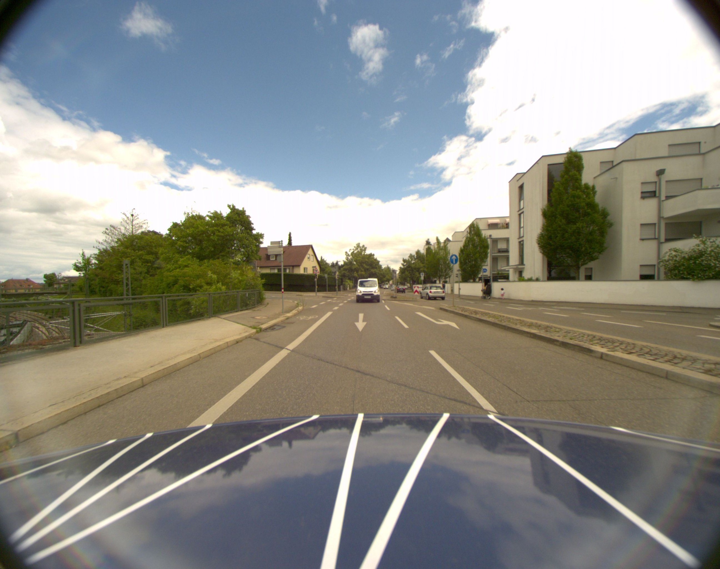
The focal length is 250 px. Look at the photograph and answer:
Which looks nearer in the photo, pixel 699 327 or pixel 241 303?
pixel 699 327

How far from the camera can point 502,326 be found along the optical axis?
8491mm

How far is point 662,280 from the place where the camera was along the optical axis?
17.5 m

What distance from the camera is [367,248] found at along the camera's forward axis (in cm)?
6392

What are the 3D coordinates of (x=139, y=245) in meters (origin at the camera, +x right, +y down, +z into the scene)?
(-30.21, -5.64, 34.36)

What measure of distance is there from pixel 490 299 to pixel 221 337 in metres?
22.6

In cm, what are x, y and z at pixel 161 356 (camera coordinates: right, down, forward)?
(-449, 156, 567)

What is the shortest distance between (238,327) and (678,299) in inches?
931

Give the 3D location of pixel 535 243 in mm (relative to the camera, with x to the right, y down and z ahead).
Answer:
(15908, -3993, 23066)

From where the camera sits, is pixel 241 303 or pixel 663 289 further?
pixel 663 289

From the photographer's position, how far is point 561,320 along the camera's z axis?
10838 millimetres

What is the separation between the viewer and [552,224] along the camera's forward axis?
19.5 metres

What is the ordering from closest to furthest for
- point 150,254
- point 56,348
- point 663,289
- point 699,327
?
point 56,348 → point 699,327 → point 663,289 → point 150,254

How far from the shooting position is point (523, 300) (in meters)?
21.1

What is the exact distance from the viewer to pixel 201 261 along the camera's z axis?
25.2m

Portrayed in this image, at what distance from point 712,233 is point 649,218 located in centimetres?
330

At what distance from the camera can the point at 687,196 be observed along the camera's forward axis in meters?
15.7

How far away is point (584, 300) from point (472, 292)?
1300 centimetres

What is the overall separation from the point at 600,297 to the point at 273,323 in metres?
21.2

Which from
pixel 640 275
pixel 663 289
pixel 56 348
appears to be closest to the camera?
pixel 56 348

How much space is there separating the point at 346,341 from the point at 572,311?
1407 cm

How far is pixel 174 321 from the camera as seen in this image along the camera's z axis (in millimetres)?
20281

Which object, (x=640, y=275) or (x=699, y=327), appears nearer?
(x=699, y=327)
